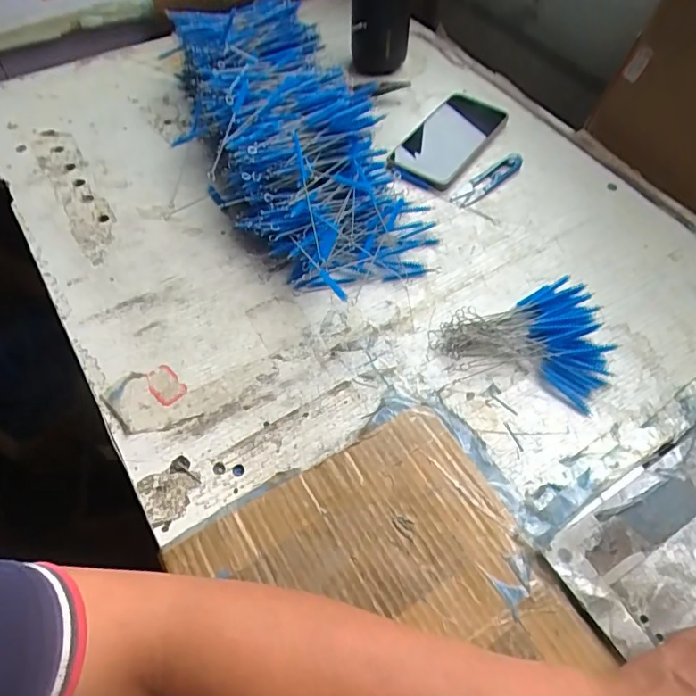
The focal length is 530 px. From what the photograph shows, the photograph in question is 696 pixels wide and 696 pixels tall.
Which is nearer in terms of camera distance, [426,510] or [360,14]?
[426,510]

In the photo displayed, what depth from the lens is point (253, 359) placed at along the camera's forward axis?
44.5cm

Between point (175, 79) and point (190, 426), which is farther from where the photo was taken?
point (175, 79)

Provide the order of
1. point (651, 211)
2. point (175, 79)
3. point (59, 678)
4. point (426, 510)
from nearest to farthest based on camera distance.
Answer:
point (59, 678) → point (426, 510) → point (651, 211) → point (175, 79)

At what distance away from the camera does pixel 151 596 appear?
10.74 inches

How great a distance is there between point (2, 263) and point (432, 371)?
3.552ft

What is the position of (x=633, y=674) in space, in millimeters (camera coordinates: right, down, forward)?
(158, 180, 291)

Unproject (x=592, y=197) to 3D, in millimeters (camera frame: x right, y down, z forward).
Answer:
(270, -166, 581)

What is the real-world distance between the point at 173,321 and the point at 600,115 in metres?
0.545

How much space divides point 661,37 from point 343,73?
1.147 feet

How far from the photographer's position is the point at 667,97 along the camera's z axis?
59.0 centimetres

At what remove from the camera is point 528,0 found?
75.5cm

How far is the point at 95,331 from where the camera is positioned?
1.502 ft

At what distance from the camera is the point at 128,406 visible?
42.1 centimetres

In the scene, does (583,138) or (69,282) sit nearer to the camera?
(69,282)

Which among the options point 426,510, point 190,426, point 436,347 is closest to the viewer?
point 426,510

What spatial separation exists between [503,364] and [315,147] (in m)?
0.271

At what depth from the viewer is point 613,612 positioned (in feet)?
1.089

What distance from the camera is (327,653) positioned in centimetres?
27.1

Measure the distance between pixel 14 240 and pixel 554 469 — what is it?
3.678 feet

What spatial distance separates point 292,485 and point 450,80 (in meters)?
0.616

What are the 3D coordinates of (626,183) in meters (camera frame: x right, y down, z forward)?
(0.311, -0.184, 0.589)

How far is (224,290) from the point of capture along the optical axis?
48.2 centimetres
